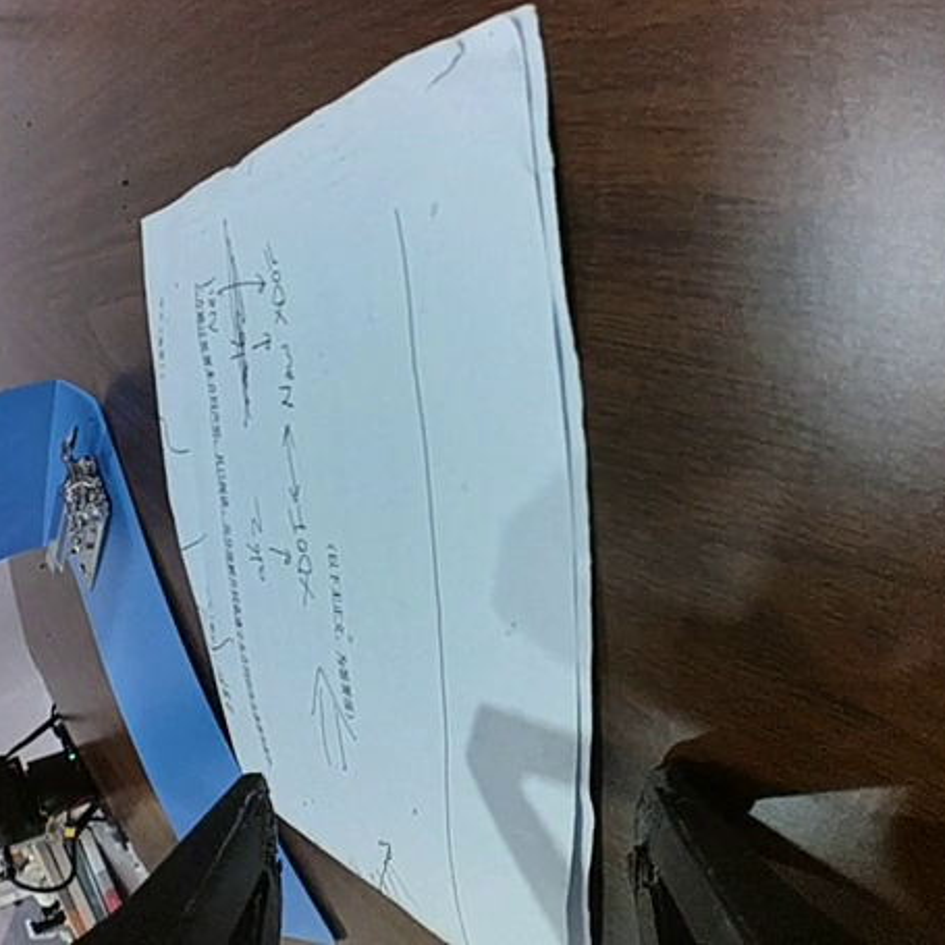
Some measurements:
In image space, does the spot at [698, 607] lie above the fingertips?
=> yes
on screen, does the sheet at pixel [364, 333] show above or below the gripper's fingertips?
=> above
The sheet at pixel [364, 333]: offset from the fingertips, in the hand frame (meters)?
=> 0.016 left; 0.052 up; 0.062 forward
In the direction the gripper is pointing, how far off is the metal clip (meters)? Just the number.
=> 0.184
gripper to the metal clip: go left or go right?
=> left
